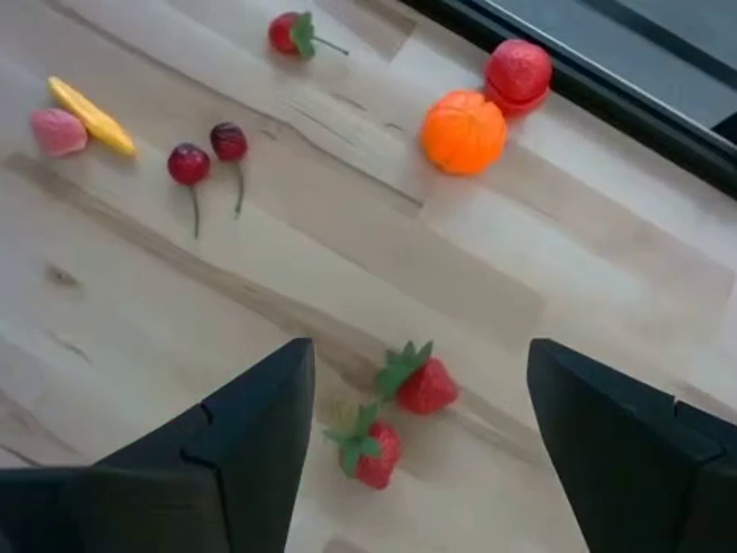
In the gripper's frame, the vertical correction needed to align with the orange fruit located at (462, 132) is 3.0cm up.
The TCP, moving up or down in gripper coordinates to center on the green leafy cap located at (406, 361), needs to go 8.3cm down.
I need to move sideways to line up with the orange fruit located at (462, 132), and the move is 3.3cm right.
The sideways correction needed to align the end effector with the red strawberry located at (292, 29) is 7.1cm left.
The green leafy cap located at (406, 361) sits 16.3cm from the gripper's fingertips.
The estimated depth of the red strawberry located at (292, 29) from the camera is 31.3cm.
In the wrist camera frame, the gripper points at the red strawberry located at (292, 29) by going up.
